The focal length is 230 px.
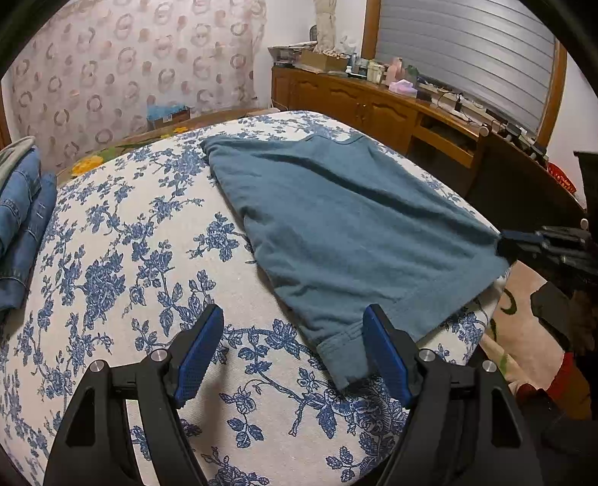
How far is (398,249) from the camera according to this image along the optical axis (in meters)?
0.180

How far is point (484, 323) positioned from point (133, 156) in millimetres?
484

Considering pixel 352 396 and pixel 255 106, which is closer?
pixel 352 396

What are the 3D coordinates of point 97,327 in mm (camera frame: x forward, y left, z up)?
(116, 147, -60)

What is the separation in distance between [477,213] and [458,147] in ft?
3.176

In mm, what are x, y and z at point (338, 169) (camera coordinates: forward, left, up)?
(240, -42, 78)

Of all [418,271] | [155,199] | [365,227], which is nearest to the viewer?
[418,271]

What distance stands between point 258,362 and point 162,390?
0.250ft

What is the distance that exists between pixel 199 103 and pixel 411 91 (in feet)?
5.335

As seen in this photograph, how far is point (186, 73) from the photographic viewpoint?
4.510ft

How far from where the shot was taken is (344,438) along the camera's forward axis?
9.3 cm

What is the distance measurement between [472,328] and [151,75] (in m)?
2.166

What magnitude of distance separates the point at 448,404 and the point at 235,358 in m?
0.113

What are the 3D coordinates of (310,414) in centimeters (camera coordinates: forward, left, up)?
(10.3, -0.7, -9.3)

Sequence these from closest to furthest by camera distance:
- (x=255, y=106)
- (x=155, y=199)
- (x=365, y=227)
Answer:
(x=365, y=227) → (x=155, y=199) → (x=255, y=106)

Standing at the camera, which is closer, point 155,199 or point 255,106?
point 155,199

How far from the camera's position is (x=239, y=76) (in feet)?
5.366

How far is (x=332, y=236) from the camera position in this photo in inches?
7.08

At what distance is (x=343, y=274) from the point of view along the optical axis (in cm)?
15.9

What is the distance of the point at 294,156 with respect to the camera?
0.247 metres

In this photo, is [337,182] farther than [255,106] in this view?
No

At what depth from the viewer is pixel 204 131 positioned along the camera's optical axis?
0.341 m

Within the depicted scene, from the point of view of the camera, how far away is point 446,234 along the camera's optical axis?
0.192m
